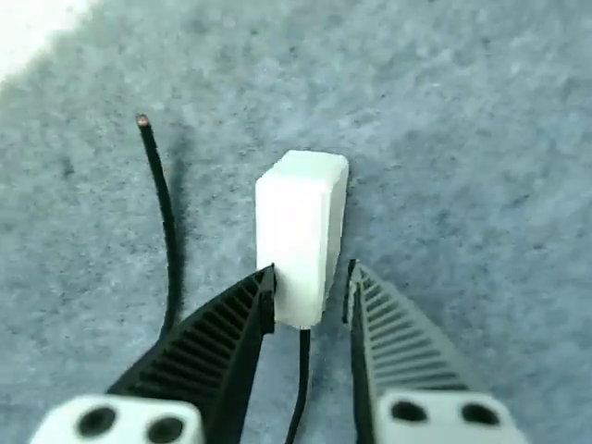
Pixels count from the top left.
For this image, determine the depth of the carpet located at x=481, y=139. (in inches) Tell me briefly. Approximately 4.9 inches.
Which of the two, the point at x=548, y=205 or the point at x=124, y=53, is further from the camera? Answer in a sentence. I'd go with the point at x=548, y=205.
Quick one: depth of the point at x=401, y=286, in inches? Answer in a sentence. It's roughly 5.8 inches from the lens.
